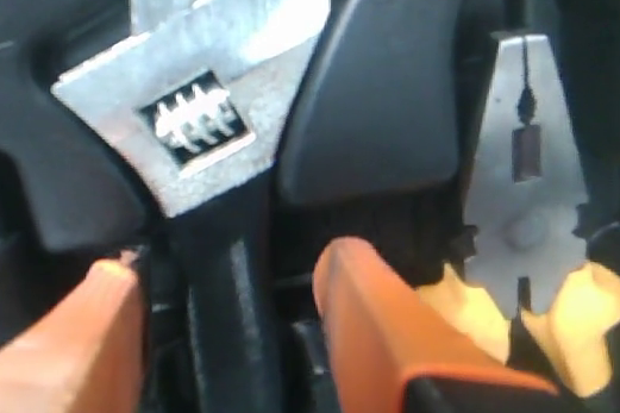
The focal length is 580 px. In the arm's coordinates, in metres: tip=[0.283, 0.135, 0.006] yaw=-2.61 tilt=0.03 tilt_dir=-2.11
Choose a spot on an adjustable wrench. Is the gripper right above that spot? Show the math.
Adjustable wrench: pixel (194, 104)
Going straight down, the gripper lands at: (242, 277)
Offset right in the picture ≈ -0.010 m
Offset up in the picture ≈ 0.037 m
Picture right, in the arm's axes = (cos(yaw), sin(yaw)) = (cos(-2.61), sin(-2.61)) = (-0.862, -0.507)
Picture up, in the arm's axes = (-sin(yaw), cos(yaw)) = (0.507, -0.862)
Move = offset right × picture right + offset up × picture up = -0.010 × (-0.862, -0.507) + 0.037 × (0.507, -0.862) = (0.027, -0.027) m
New position = tip + move = (0.283, 0.135) + (0.027, -0.027) = (0.310, 0.108) m
Distance to move = √(0.027² + (-0.027)²) = 0.038 m
Lined up (within 0.02 m)? 0.038 ≥ 0.02, so no
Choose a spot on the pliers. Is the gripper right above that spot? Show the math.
Pliers: pixel (527, 187)
Going straight down, the gripper lands at: (242, 277)
Offset right in the picture ≈ 0.060 m
Offset up in the picture ≈ 0.018 m
Picture right, in the arm's axes = (cos(yaw), sin(yaw)) = (cos(-2.61), sin(-2.61)) = (-0.862, -0.507)
Picture up, in the arm's axes = (-sin(yaw), cos(yaw)) = (0.507, -0.862)
Move = offset right × picture right + offset up × picture up = 0.060 × (-0.862, -0.507) + 0.018 × (0.507, -0.862) = (-0.043, -0.046) m
New position = tip + move = (0.283, 0.135) + (-0.043, -0.046) = (0.240, 0.089) m
Distance to move = √((-0.043)² + (-0.046)²) = 0.063 m
Lined up (within 0.02 m)? 0.063 ≥ 0.02, so no
